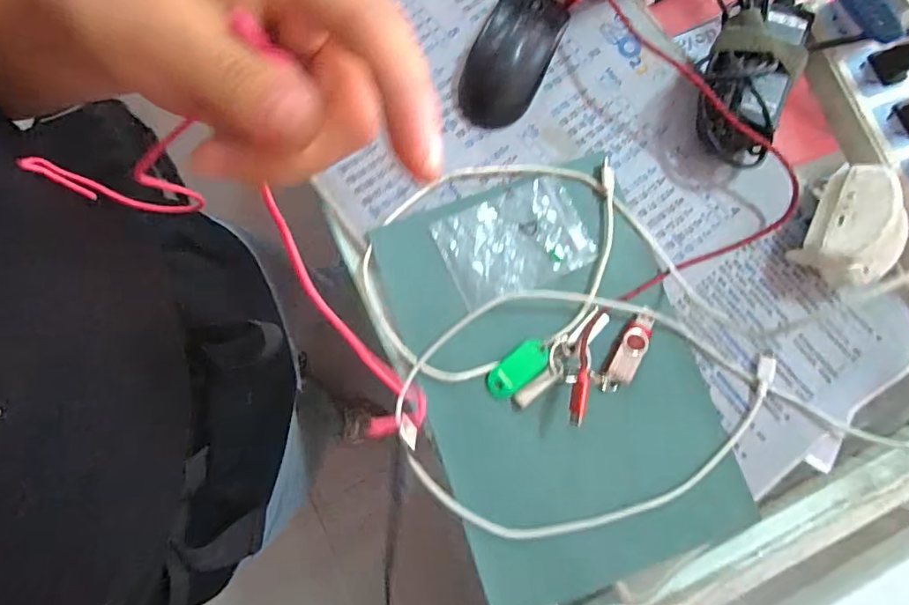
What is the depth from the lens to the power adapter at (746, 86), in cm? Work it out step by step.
Edge pixels: (778, 5), (711, 154)
True size across the view ≈ 11.6 cm
Size in pixels = √((778 - 711)² + (154 - 5)²) = 163 px
Focal length ≈ 500 px
Depth = focal length × true size / size in pixels = 500 × 11.6 / 163 = 35.6 cm
